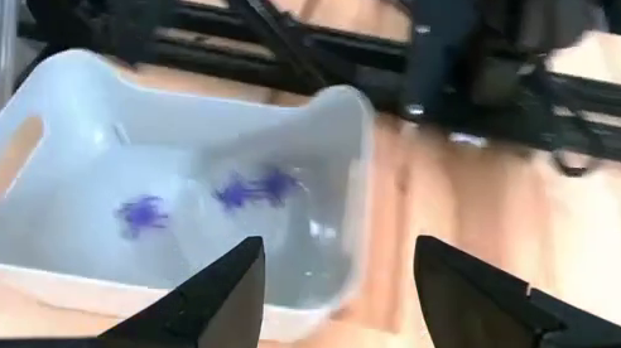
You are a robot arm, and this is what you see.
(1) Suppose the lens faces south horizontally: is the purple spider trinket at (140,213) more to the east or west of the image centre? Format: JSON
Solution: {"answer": "east"}
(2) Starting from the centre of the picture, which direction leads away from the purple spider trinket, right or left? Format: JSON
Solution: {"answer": "right"}
